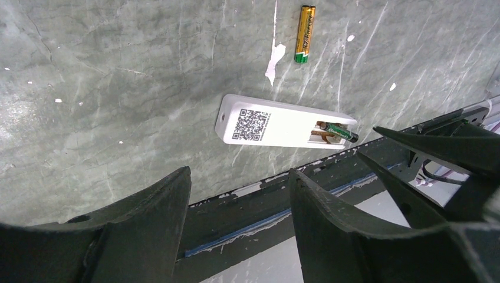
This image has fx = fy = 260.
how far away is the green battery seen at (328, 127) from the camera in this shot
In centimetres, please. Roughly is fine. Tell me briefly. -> Roughly 25 centimetres from the viewpoint.
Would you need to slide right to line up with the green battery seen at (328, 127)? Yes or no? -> Yes.
